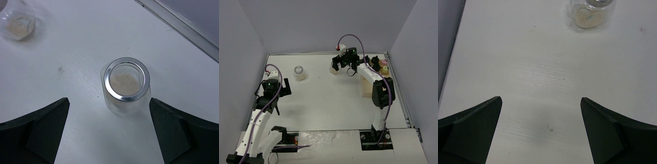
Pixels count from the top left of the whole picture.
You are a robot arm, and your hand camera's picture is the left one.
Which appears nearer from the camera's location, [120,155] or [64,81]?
[120,155]

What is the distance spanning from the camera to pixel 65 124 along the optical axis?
0.942 ft

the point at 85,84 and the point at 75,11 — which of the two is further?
the point at 75,11

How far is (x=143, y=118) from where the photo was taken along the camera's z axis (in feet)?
0.937

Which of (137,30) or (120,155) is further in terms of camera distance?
(137,30)

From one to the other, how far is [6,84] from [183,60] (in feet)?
1.364

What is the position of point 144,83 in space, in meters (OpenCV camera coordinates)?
(0.052, 0.003, 0.197)

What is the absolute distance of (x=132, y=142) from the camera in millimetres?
276

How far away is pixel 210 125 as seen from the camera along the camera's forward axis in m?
0.072

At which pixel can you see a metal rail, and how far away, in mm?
(178, 24), 338 mm

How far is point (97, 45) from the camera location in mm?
323

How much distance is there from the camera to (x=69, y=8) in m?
0.347

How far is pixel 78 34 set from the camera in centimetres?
33.0

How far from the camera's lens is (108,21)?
336 millimetres

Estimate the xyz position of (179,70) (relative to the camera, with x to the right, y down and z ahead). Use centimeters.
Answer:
(16.3, -2.5, 30.5)

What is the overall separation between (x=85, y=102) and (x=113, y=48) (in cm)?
14.2

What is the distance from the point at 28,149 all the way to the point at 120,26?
1.045ft

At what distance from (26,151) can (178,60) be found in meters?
0.326
